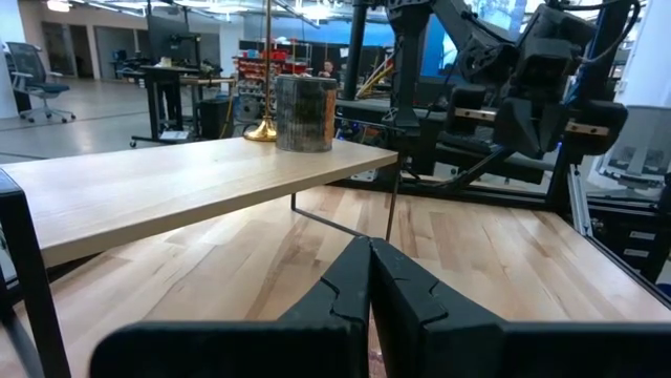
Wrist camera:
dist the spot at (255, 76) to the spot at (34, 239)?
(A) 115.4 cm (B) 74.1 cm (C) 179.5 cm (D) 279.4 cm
(D)
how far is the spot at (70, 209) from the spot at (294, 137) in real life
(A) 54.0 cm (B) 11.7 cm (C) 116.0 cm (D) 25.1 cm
(D)
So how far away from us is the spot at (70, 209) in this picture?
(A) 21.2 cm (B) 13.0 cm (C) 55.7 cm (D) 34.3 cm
(A)
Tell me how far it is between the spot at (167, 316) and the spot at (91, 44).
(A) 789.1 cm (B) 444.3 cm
(B)
